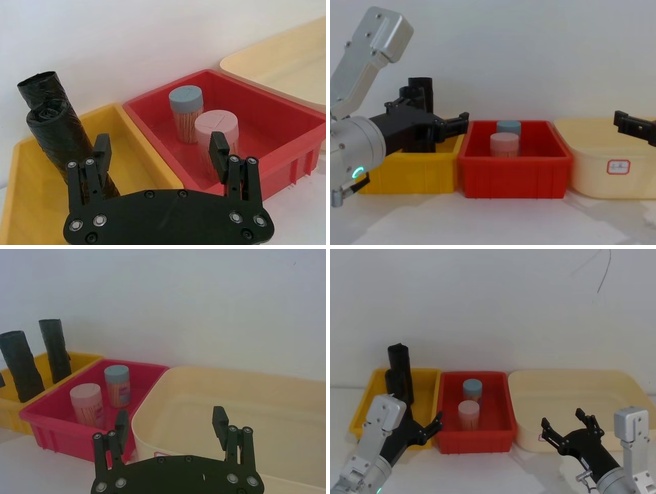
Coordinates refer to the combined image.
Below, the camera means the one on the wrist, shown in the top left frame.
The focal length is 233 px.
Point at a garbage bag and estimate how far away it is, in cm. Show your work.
Location: (59, 136)
Edges: (35, 137), (77, 116)
Apparent span = √((77 - 35)² + (137 - 116)²) = 47 px
True span ≈ 4.0 cm
Depth = focal length · true span / apparent span = 233 · 4.0 / 47 = 19.8 cm
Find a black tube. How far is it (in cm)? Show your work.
Location: (38, 89)
Edges: (21, 95), (60, 84)
Apparent span = √((60 - 21)² + (95 - 84)²) = 41 px
True span ≈ 4.8 cm
Depth = focal length · true span / apparent span = 233 · 4.8 / 41 = 27.3 cm
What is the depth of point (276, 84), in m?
0.513
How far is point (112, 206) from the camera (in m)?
0.112
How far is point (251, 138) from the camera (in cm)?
36.3
